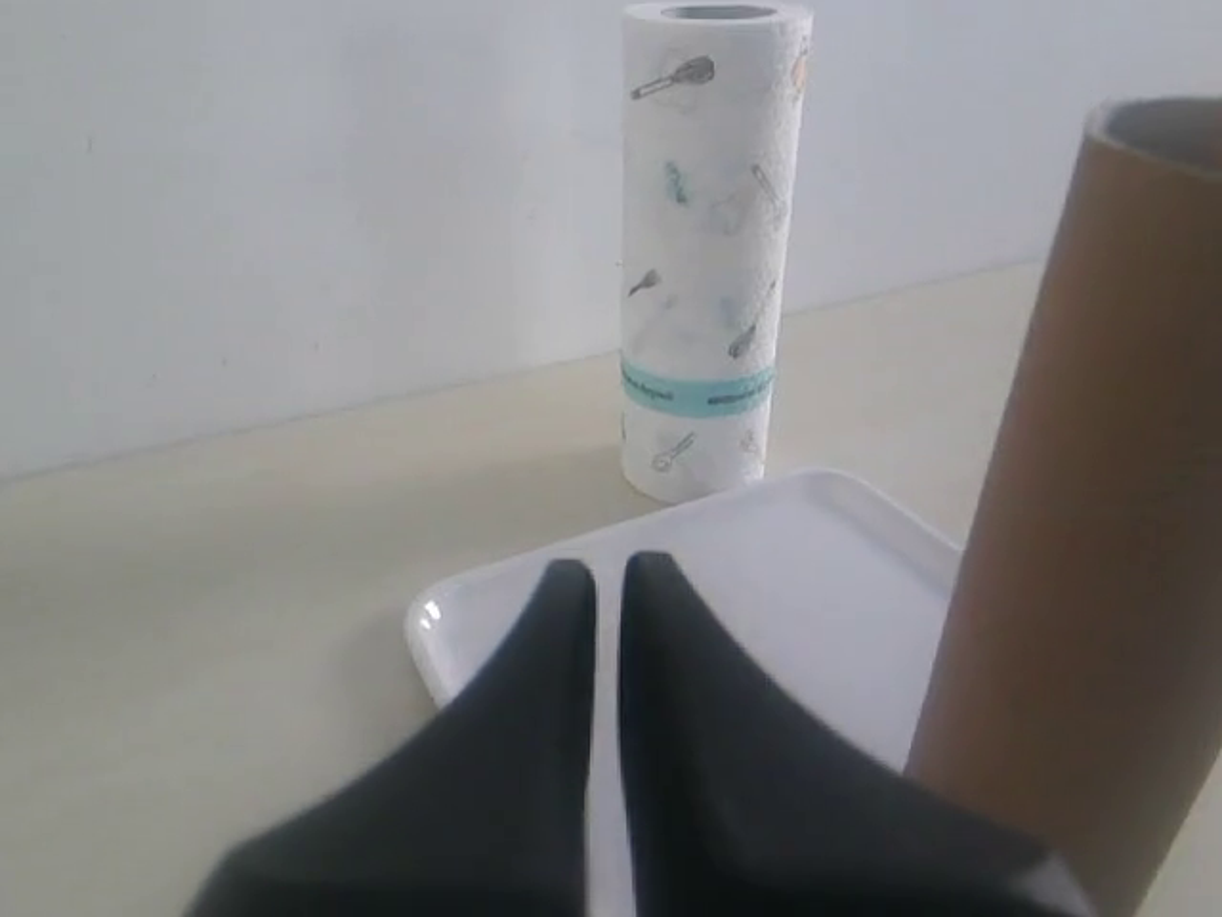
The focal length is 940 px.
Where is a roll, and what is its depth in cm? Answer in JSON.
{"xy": [715, 75], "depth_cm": 39.6}
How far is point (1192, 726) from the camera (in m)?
0.149
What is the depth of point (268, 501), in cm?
51.6
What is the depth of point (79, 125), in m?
0.470
